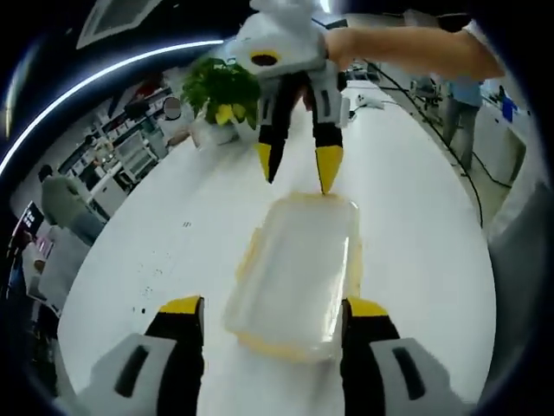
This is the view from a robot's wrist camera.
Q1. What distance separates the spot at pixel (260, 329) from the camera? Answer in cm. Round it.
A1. 19 cm

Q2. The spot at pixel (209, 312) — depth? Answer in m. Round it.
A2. 0.22 m

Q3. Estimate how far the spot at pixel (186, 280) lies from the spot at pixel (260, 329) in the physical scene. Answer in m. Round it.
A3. 0.16 m

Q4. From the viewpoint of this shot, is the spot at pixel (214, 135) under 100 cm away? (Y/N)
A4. Y

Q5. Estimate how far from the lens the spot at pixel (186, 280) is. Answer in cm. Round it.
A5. 27 cm

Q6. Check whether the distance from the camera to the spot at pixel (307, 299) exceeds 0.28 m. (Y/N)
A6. N

